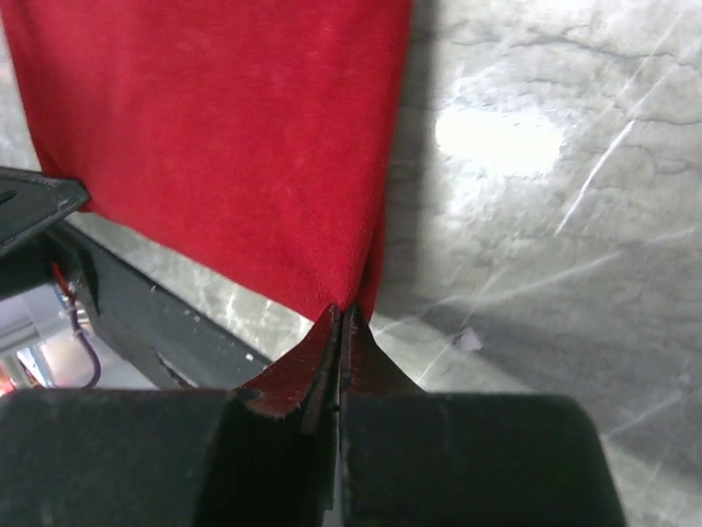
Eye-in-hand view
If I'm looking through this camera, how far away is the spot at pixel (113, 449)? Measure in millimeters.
About 31 millimeters
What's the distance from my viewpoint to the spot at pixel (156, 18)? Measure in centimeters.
About 17.5 centimeters
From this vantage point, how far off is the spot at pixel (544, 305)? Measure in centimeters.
About 12.2 centimeters
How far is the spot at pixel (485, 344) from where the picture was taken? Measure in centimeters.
About 14.1 centimeters
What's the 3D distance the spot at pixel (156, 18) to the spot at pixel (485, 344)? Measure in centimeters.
About 18.1 centimeters
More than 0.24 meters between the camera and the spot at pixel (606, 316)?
Nope
